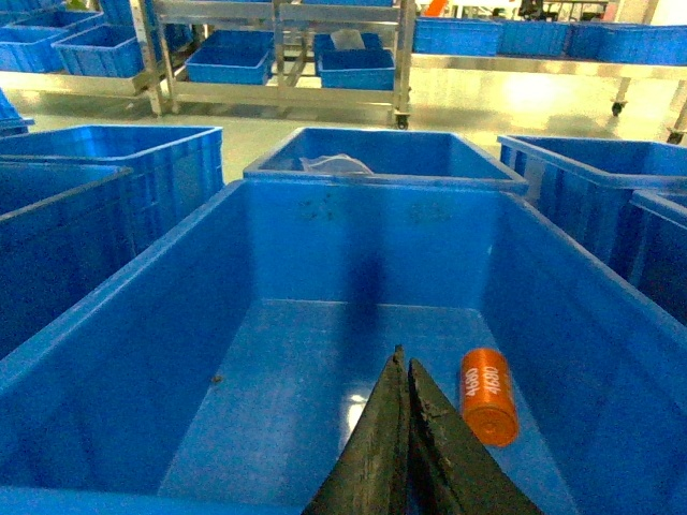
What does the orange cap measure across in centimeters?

4.2

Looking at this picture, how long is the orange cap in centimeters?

8.5

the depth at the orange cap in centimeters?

34.7

